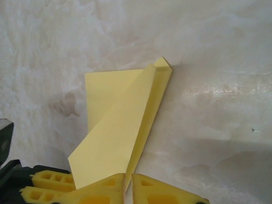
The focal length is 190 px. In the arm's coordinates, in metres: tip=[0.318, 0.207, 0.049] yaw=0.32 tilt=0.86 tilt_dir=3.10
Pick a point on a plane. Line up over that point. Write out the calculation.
Plane: pixel (118, 124)
Going straight down, the gripper lands at: (173, 159)
Offset right in the image: about -0.047 m
Offset up in the image: about 0.016 m
Image right, in the arm's axes = (cos(yaw), sin(yaw)) = (cos(0.32), sin(0.32)) = (0.949, 0.315)
Image up, in the arm's axes = (-sin(yaw), cos(yaw)) = (-0.315, 0.949)
Move = offset right * image right + offset up * image up = -0.047 * (0.949, 0.315) + 0.016 * (-0.315, 0.949) = (-0.050, 0.000) m
Goal = tip + move = (0.318, 0.207) + (-0.050, 0.000) = (0.268, 0.207) m
Length of the move = sqrt((-0.050)^2 + 0.000^2) = 0.050 m
Lined up before the move (within 0.02 m)? 0.050 >= 0.02, so no
